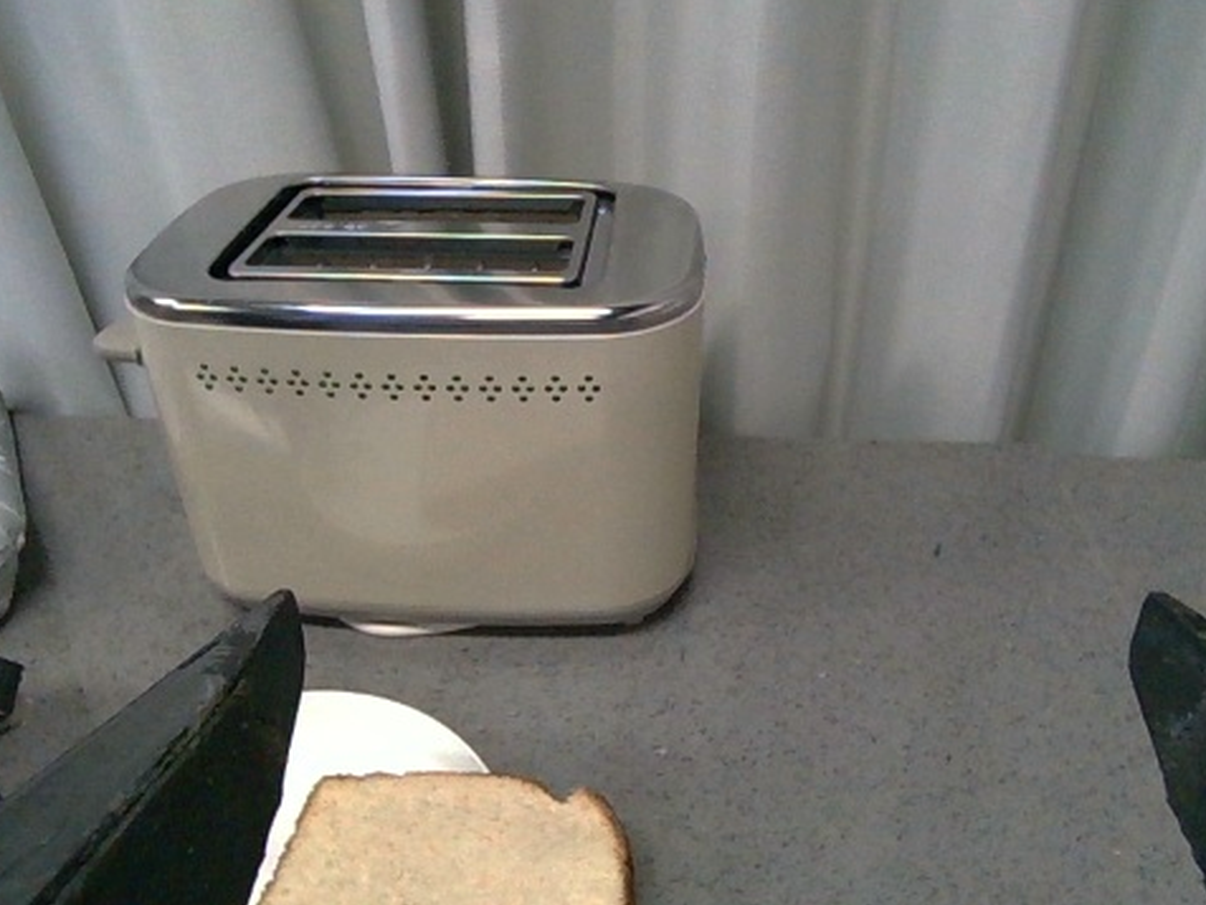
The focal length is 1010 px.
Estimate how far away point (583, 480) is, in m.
0.43
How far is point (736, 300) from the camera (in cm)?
61.1
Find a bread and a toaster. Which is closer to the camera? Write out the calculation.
Bread: pixel (437, 888), depth ~ 35.1 cm
Toaster: pixel (421, 391), depth ~ 41.2 cm
Compare the depths: 35.1 < 41.2
Closer to the camera: bread
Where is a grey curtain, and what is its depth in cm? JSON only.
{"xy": [943, 77], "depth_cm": 54.8}
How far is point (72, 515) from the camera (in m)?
0.58
